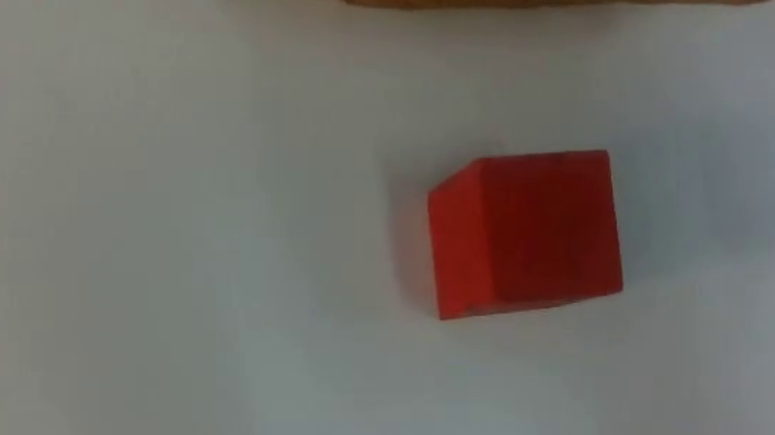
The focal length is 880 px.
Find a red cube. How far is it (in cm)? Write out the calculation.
Pixel: (524, 230)
Endpoints: (433, 242), (615, 221)
Size in pixels = √((615 - 433)² + (242 - 221)²) = 183 px
Actual size ≈ 6.5 cm
Depth = focal length · actual size / size in pixels = 880 · 6.5 / 183 = 31.3 cm
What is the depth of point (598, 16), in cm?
36.5
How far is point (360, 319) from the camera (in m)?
0.328
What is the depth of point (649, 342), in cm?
36.0
